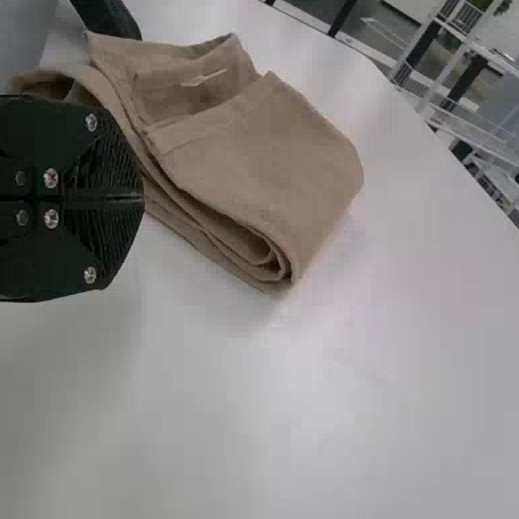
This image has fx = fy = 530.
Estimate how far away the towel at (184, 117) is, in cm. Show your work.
Actual size ≈ 20.9 cm
Endpoints: (88, 33), (323, 239)
Size in pixels = √((323 − 88)² + (239 − 33)²) = 313 px
Distance = focal length × actual size / size in pixels = 530 × 20.9 / 313 = 35.4 cm
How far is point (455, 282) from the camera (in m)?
0.481
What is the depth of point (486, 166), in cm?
236.7
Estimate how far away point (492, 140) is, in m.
2.198
